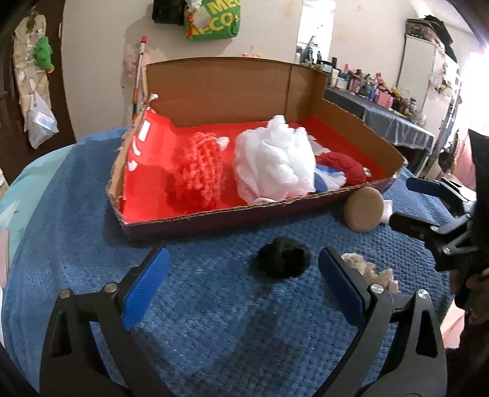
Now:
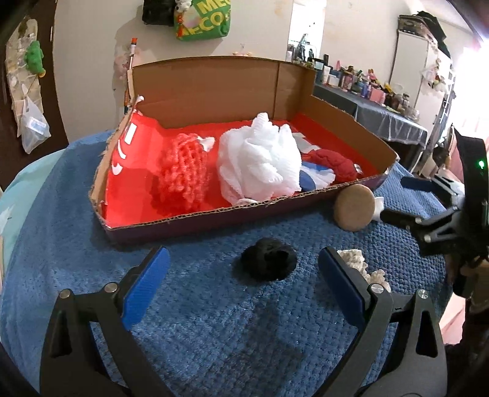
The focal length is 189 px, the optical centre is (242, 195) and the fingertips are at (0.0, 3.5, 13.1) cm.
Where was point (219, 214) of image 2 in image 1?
[239, 212]
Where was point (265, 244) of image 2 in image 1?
[282, 242]
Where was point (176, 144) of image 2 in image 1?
[194, 142]
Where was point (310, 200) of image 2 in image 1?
[324, 201]
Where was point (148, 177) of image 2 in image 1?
[163, 174]
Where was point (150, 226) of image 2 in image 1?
[168, 223]
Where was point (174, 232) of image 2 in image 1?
[193, 228]
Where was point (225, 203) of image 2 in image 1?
[241, 202]
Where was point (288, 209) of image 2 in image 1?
[303, 209]
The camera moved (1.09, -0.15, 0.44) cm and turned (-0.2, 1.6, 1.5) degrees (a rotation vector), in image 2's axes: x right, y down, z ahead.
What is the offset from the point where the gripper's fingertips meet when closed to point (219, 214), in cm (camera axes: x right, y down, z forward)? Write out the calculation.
Match in image 1: (239, 212)
Lens distortion: small
Corrected for the turn = (239, 212) rotated by (0.2, -1.6, -1.5) degrees = (234, 211)
Parallax in x = 234 - 219 = 15 px
Pixels from centre = 234 - 242 = -8 px
Depth = (focal length * move right - pixels from centre * move ahead) / parallax = (189 * 1.09 - (-8) * 0.44) / 15 = (206.01 - (-3.52)) / 15 = 209.53 / 15 = 14.0 cm
Right of the camera = (x - centre x) * depth / focal length = (219 - 242) * 14.0 / 189 = -1.7 cm
Down from the camera = (y - centre y) * depth / focal length = (214 - 195) * 14.0 / 189 = 1.4 cm
Offset = (right, down, depth) - fingertips = (-1.7, 1.4, 14.0) - (0.0, 3.5, 13.1) = (-1.7, -2.1, 0.9) cm
If I closed now, would that point be between the fingertips? maybe
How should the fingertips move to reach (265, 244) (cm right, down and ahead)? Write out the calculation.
Match in image 1: (282, 242)
Lens distortion: too large to triangulate
Estimated depth ~ 14.3 cm
Right of the camera = (x - centre x) * depth / focal length = (265 - 242) * 14.3 / 189 = 1.7 cm
Down from the camera = (y - centre y) * depth / focal length = (244 - 195) * 14.3 / 189 = 3.7 cm
Offset = (right, down, depth) - fingertips = (1.7, 3.7, 14.3) - (0.0, 3.5, 13.1) = (1.7, 0.2, 1.2) cm
If I closed now, would that point be between the fingertips? maybe
